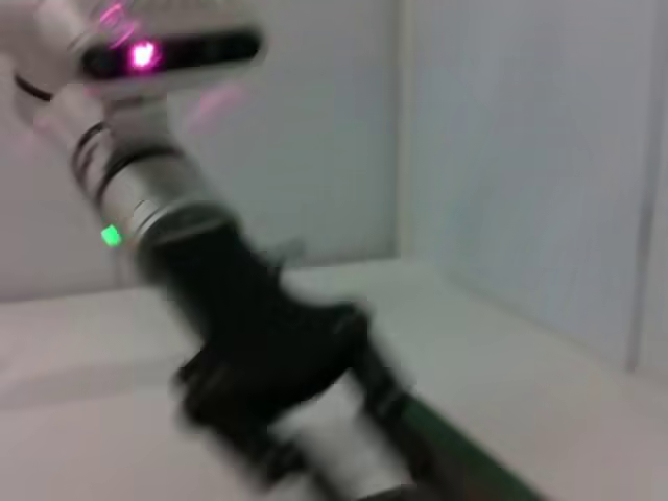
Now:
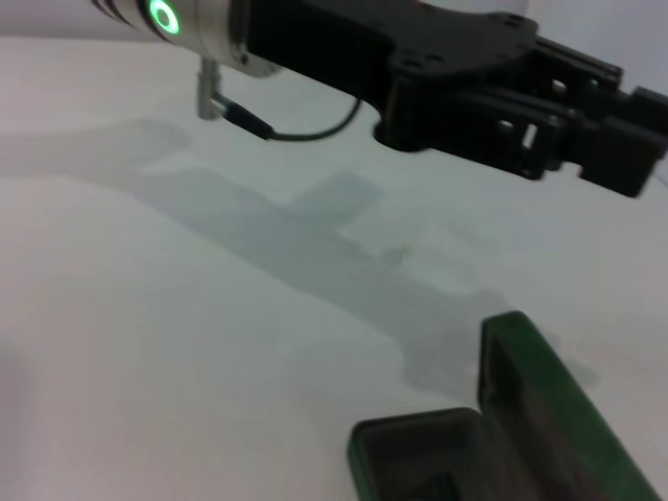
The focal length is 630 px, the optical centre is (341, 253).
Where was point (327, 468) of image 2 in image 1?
out of view
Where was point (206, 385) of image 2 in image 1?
out of view
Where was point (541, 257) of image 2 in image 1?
[430, 391]
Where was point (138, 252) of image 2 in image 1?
[106, 442]
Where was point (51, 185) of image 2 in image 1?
[29, 409]
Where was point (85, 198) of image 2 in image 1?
[58, 413]
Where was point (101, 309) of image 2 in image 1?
[82, 485]
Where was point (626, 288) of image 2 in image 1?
[499, 401]
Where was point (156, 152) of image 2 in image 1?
[112, 372]
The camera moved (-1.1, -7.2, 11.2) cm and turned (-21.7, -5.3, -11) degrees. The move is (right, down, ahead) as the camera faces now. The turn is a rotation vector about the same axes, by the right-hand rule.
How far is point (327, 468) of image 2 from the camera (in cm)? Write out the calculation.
Same point in image 1: out of view, so can't triangulate
Depth ~ 27.0 cm
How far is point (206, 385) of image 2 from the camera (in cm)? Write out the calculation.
Same point in image 1: out of view, so can't triangulate
Depth ~ 29.3 cm
